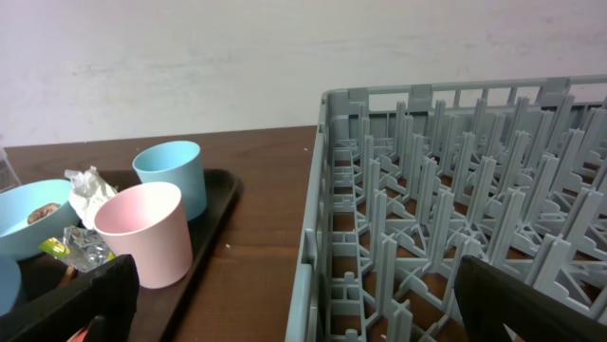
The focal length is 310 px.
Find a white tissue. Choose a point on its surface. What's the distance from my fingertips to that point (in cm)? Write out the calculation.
Where the fingertips would meet: pixel (299, 282), depth ≈ 9.5 cm
White tissue: pixel (91, 193), depth ≈ 39.0 cm
Forward = object depth - fingertip depth = 39.0 - 9.5 = 29.5 cm
Right of the fingertips ≈ -26.7 cm
Down from the fingertips ≈ -0.4 cm
Total distance = sqrt(forward^2 + right^2 + down^2) = sqrt(29.5^2 + (-26.7)^2 + (-0.4)^2) = 39.8 cm
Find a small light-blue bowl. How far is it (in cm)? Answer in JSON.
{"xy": [22, 199], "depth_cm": 40.7}
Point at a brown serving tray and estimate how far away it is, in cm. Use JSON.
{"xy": [161, 302], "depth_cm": 28.7}
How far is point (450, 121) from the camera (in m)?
0.42
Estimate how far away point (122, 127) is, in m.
0.64
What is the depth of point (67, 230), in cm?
31.7
